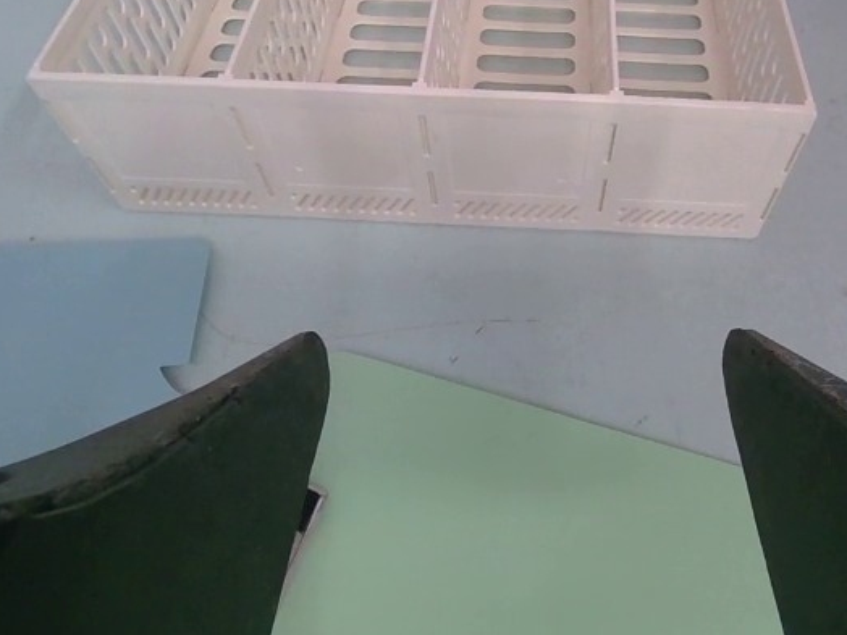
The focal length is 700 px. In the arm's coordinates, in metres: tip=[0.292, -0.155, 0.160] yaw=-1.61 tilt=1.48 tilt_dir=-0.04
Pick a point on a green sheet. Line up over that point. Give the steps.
Green sheet: pixel (522, 529)
Where the gripper would land: (512, 527)
Gap right in the picture: about 0.004 m
Gap up in the picture: about -0.001 m
Picture right, in the arm's axes = (cos(yaw), sin(yaw)) = (cos(-1.61), sin(-1.61)) = (-0.039, -0.999)
Picture up, in the arm's axes = (-sin(yaw), cos(yaw)) = (0.999, -0.039)
Move = gap right * picture right + gap up * picture up = 0.004 * (-0.039, -0.999) + (-0.001) * (0.999, -0.039) = (-0.001, -0.004) m
Goal = tip + move = (0.292, -0.155) + (-0.001, -0.004) = (0.291, -0.159) m
Distance to move = sqrt((-0.001)^2 + (-0.004)^2) = 0.004 m
Lined up already (within 0.02 m)? 0.004 < 0.02, so yes
